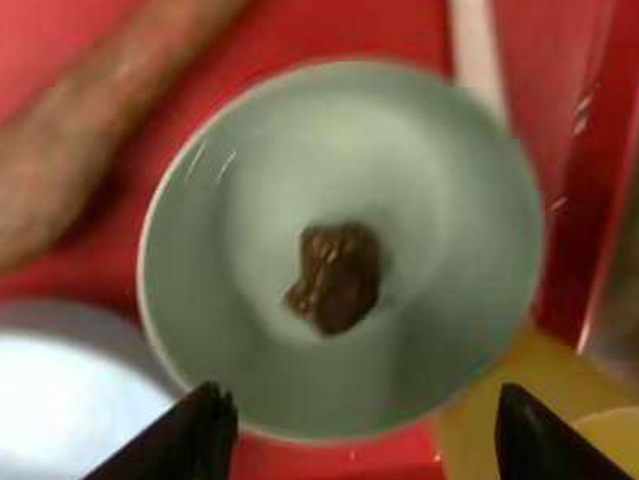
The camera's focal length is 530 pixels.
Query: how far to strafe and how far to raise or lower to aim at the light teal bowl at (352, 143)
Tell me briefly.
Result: Just 0.4 cm to the left and 1.7 cm up.
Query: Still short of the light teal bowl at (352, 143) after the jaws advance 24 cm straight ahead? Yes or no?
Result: no
